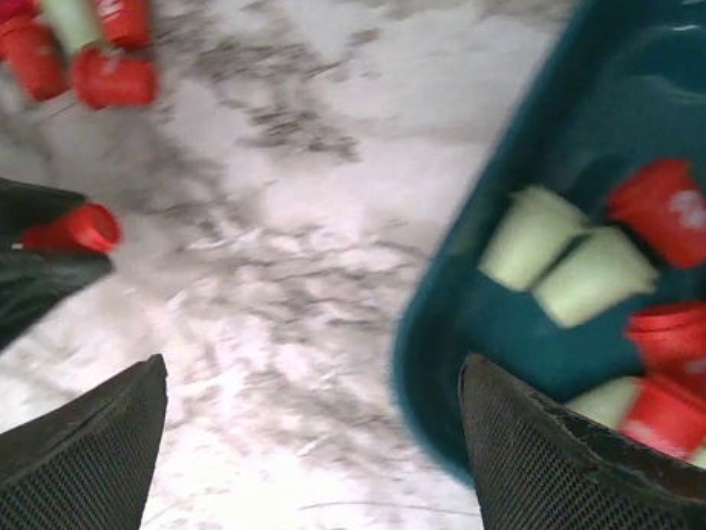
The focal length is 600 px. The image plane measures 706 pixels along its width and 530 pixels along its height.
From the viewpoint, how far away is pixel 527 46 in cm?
31.8

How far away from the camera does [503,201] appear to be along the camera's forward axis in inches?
11.17

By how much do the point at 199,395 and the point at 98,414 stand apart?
0.810 ft

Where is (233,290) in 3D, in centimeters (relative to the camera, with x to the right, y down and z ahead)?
(-6.8, 1.5, 34.1)

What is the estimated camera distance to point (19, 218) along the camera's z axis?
0.275 m

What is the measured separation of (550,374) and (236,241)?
0.600ft

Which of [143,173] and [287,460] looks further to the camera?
[143,173]

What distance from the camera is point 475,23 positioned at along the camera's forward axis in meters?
0.327

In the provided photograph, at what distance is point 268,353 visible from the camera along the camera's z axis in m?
0.331

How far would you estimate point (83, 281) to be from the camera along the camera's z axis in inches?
10.82

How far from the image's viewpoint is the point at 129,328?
1.164 feet

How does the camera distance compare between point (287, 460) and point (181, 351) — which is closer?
point (287, 460)

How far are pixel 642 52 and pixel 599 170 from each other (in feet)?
0.193

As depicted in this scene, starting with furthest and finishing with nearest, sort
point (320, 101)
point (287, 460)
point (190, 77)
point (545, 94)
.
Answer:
point (190, 77), point (320, 101), point (287, 460), point (545, 94)

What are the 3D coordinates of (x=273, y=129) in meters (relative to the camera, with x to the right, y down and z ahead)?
(-0.046, -0.077, 0.348)

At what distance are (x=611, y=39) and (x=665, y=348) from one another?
14.6cm

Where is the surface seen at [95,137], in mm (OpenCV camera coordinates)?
(-163, -81, 378)

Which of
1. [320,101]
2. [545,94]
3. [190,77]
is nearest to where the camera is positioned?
[545,94]

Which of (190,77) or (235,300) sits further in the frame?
(190,77)

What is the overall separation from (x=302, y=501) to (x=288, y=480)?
0.014 meters

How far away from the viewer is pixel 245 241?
343 mm

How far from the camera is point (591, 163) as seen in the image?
0.981 ft

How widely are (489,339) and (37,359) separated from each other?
27.8 cm
